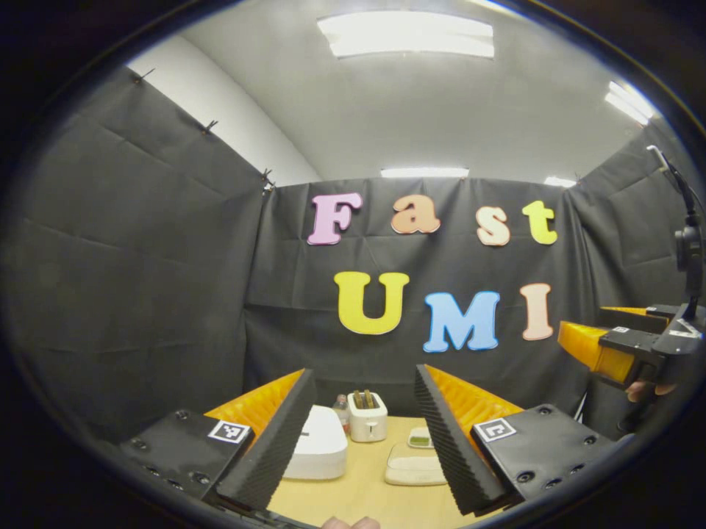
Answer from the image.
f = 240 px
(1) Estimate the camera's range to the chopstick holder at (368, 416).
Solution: Its depth is about 67.1 centimetres.
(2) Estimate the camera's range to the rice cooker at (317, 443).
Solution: Its depth is about 48.5 centimetres.
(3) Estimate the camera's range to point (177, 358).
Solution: Its depth is about 73.5 centimetres.
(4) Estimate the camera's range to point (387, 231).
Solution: Its depth is about 119.1 centimetres.
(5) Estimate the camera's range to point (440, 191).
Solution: Its depth is about 117.7 centimetres.
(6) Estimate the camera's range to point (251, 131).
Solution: Its depth is about 198.5 centimetres.
